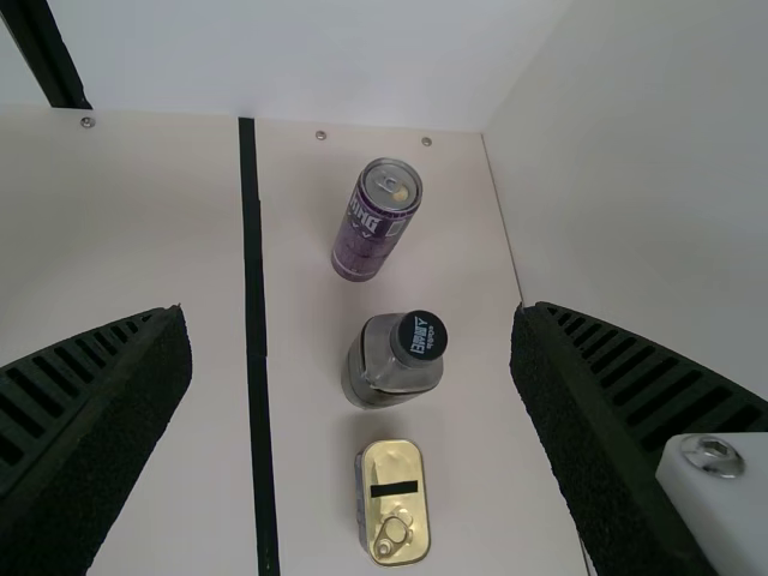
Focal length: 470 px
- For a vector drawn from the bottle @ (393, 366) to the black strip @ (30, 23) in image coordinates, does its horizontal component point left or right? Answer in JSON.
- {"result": "left"}
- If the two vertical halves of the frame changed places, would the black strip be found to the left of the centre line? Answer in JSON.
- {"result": "no"}
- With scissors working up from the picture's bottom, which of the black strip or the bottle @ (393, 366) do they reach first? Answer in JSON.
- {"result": "the bottle"}
